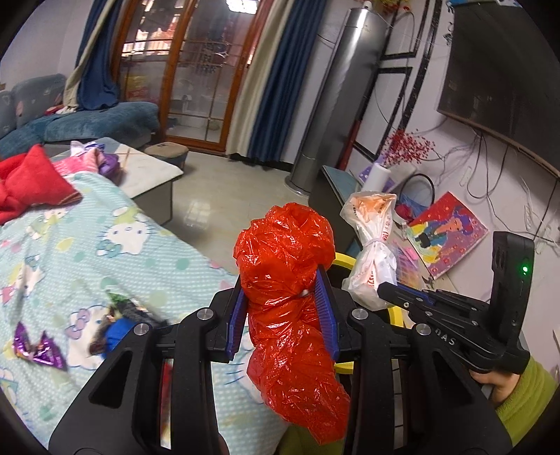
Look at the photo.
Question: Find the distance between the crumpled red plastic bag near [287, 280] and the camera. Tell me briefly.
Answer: Approximately 9.8cm.

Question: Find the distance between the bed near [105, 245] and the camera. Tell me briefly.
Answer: Around 24.1cm.

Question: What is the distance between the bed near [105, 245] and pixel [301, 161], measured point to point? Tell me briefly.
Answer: They're about 170.3cm apart.

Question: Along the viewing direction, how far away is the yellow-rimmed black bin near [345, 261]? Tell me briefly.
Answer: Maybe 46.2cm.

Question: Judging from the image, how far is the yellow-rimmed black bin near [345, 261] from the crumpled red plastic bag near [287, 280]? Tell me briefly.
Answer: Around 39.6cm.

